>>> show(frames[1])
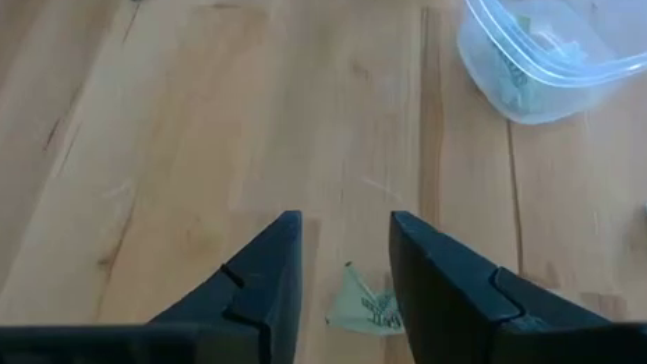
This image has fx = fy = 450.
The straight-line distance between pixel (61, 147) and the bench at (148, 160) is 4.6 centimeters.
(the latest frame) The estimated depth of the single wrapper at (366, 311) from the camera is 19.2 centimeters.
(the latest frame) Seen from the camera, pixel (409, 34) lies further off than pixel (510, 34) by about 6.8 centimeters.
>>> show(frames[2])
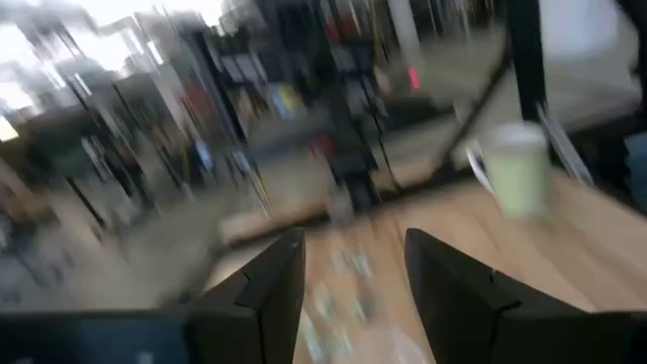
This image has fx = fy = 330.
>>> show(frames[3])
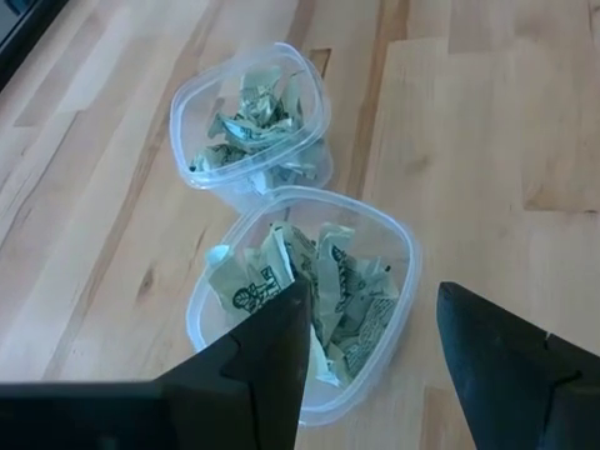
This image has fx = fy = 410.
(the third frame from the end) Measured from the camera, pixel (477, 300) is 6.8 centimeters away.
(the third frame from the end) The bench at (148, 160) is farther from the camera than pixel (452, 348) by 14.3 centimeters.
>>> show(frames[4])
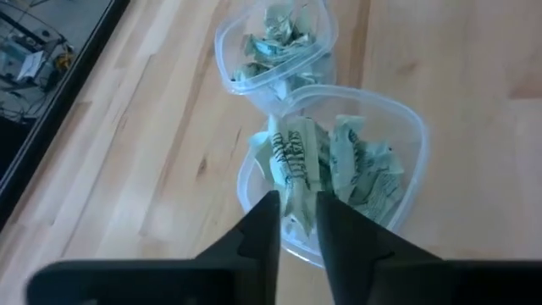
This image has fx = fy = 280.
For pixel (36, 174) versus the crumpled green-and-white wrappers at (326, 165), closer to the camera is the crumpled green-and-white wrappers at (326, 165).
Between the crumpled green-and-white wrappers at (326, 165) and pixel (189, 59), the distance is 24.7 centimeters.
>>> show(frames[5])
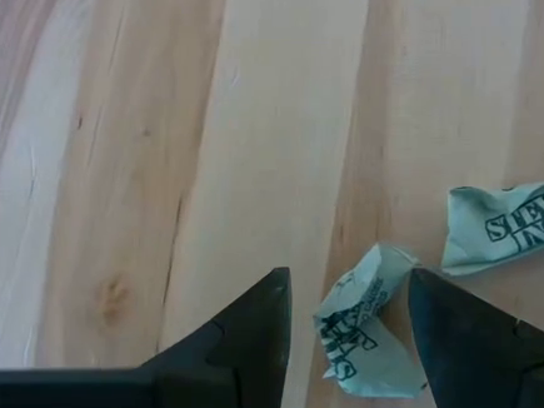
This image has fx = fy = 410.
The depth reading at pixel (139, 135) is 12.9 centimeters.
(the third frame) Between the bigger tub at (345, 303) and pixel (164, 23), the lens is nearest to the bigger tub at (345, 303).
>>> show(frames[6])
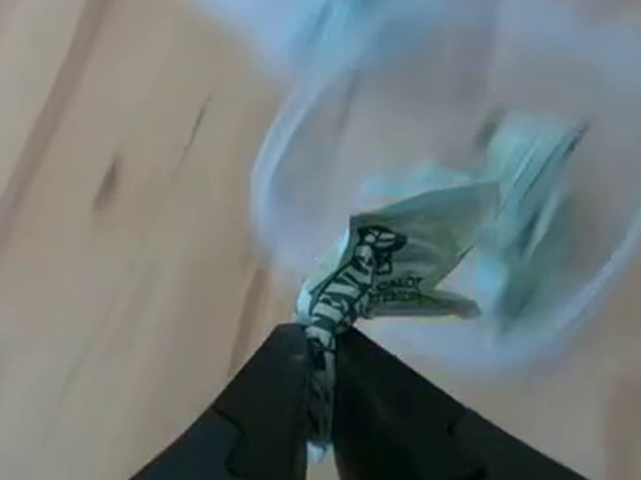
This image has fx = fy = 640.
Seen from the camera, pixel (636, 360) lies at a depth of 17.3 centimeters.
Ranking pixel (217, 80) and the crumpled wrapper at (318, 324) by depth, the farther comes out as pixel (217, 80).
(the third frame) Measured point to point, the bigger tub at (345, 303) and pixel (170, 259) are 13.6 centimeters apart.
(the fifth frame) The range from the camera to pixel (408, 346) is 10.9 centimeters.
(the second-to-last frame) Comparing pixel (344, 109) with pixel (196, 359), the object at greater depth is pixel (344, 109).
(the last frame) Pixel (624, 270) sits 18.2 centimeters from the camera.
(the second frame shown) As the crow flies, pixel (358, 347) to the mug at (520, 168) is 37.8 centimeters.
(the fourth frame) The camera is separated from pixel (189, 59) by 31.9 centimeters.
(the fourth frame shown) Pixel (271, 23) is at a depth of 19.6 centimeters.
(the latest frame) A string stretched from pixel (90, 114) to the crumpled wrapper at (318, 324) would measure 18.7 centimeters.
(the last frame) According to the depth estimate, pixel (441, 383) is 18.0 centimeters from the camera.
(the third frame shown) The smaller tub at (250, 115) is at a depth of 22.1 centimeters.
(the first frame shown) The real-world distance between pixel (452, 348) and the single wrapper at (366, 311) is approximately 11.9 centimeters.
